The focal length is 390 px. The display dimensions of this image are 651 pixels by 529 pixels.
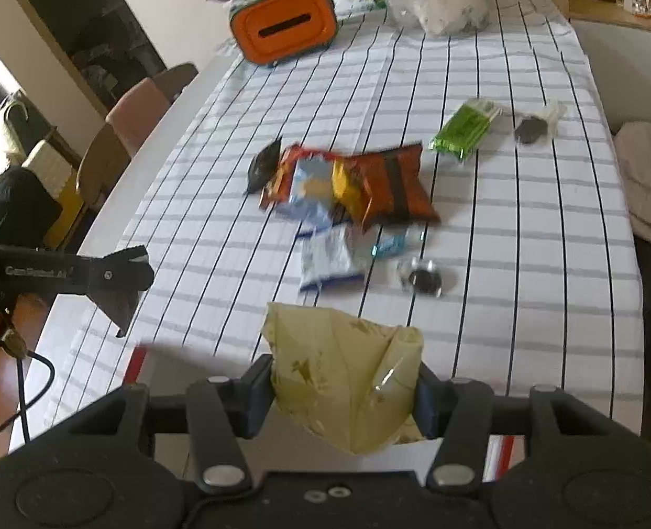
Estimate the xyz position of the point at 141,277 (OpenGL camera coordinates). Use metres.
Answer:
(-0.106, -0.007, -0.207)

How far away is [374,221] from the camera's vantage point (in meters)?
0.393

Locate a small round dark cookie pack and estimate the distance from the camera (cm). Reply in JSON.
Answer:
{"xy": [422, 278], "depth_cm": 35.4}

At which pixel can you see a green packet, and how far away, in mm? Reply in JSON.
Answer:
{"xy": [464, 129], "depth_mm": 419}

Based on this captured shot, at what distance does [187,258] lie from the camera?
1.559 feet

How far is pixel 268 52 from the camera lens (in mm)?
649

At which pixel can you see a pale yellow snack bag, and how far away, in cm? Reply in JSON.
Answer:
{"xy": [344, 372], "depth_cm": 11.6}

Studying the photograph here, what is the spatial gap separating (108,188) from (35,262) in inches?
29.83

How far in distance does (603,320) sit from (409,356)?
0.275 meters

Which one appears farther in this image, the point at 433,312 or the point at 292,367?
the point at 433,312

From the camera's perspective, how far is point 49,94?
1618 millimetres

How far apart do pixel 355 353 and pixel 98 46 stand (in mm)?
3817

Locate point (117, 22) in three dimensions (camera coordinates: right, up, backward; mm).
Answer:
(-1742, 2009, -2437)

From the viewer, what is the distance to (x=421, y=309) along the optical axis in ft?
1.127

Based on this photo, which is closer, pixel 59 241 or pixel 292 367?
pixel 292 367

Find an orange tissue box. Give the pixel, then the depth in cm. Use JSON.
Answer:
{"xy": [286, 26], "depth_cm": 61.5}

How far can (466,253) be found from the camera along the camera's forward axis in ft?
1.174

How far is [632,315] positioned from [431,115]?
34.8 centimetres

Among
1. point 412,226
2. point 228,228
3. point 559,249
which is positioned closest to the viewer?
point 559,249

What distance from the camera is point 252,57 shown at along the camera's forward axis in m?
0.653

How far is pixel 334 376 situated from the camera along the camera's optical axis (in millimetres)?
116
